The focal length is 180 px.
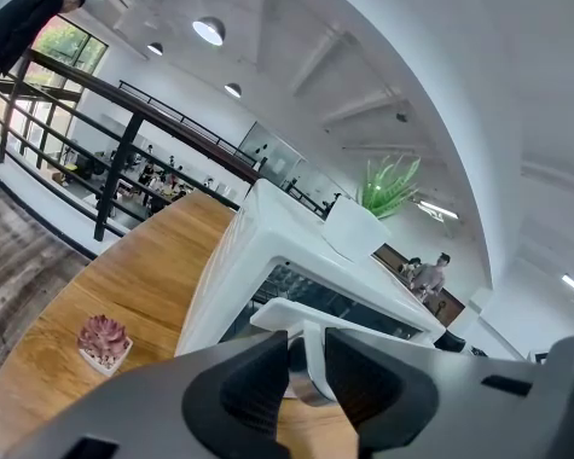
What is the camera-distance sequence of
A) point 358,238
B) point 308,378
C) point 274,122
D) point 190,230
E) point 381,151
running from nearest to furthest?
point 308,378 < point 358,238 < point 190,230 < point 381,151 < point 274,122

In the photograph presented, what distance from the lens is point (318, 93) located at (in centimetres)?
405.0

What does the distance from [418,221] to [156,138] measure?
26.173ft

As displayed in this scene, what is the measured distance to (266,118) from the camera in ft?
16.108

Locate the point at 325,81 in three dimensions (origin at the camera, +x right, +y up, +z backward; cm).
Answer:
(79.4, 334.7, -345.8)

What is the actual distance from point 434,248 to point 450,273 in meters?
0.828

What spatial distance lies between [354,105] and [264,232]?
4772 mm

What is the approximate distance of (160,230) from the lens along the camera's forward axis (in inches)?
17.60

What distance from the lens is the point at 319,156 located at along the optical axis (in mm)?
5693

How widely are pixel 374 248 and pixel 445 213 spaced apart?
17.060ft

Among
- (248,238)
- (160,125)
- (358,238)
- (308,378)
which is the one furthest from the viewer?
(160,125)

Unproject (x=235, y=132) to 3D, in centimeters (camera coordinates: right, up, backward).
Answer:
(-156.5, 289.3, -509.0)

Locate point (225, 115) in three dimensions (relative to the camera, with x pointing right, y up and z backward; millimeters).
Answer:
(-1823, 3325, -4821)

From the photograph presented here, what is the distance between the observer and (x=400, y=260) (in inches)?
177.97

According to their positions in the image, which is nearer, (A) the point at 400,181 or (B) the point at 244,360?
(B) the point at 244,360

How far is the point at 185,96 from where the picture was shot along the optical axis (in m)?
4.336

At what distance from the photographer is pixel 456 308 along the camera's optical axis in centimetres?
304.3

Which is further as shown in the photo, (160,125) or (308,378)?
(160,125)

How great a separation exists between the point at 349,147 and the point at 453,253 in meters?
4.391

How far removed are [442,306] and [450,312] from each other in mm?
277

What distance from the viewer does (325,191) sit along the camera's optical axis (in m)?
6.011

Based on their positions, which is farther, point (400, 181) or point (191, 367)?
point (400, 181)

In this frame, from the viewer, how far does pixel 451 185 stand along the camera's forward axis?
319.3 cm
